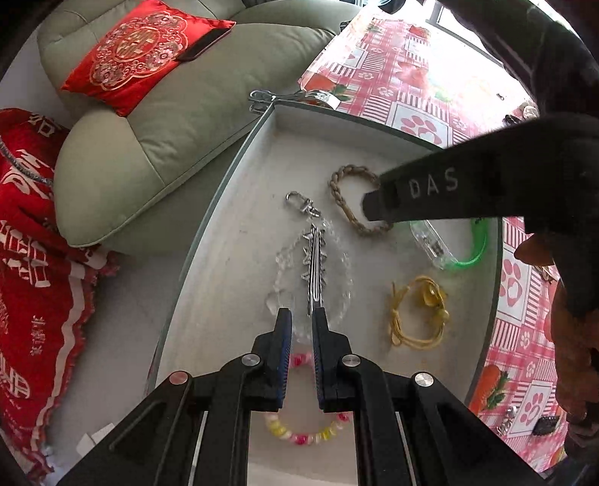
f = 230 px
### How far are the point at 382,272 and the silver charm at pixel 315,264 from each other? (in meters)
0.048 metres

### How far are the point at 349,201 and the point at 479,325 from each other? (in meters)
0.140 metres

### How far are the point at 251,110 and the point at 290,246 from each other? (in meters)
0.201 metres

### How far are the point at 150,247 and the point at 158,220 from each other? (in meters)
0.086 metres

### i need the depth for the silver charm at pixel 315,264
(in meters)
0.158 metres

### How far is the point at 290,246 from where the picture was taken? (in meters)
0.165 metres

